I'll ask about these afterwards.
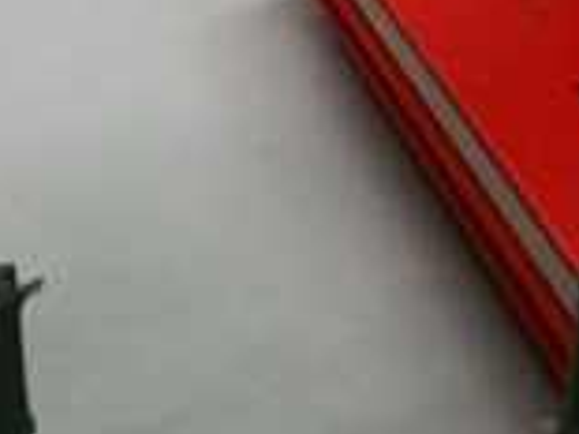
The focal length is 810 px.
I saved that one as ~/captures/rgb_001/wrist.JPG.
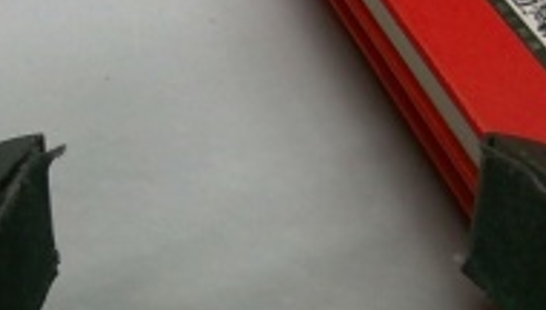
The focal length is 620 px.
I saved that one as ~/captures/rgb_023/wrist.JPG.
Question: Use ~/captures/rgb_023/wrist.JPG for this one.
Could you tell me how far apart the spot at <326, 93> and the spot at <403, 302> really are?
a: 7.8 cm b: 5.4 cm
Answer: b

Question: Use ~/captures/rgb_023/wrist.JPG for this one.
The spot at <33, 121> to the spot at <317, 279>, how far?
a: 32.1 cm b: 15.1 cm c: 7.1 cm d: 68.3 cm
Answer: c

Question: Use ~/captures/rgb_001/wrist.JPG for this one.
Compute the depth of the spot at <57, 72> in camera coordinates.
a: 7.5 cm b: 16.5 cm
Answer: b

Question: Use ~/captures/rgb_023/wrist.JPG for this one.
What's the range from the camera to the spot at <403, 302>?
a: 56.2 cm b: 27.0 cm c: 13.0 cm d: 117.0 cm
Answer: c

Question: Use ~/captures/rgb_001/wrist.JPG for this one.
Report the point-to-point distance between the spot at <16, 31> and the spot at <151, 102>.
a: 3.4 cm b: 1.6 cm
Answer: a

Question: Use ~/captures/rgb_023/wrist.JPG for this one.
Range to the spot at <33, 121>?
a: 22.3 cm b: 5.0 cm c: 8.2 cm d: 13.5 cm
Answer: d

